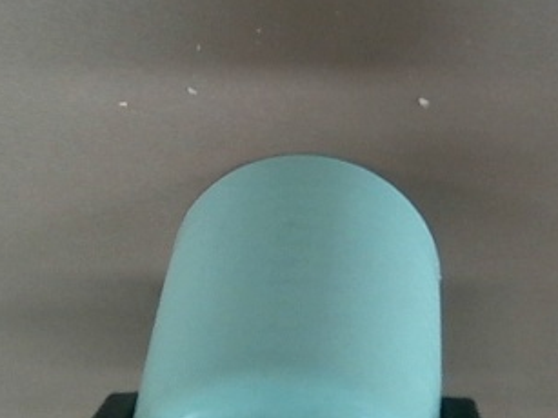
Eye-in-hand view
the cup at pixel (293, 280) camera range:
13.9cm
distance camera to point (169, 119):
18.2cm
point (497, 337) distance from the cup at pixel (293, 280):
8.9cm
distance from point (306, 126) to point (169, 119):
3.5cm
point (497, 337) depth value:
20.0cm
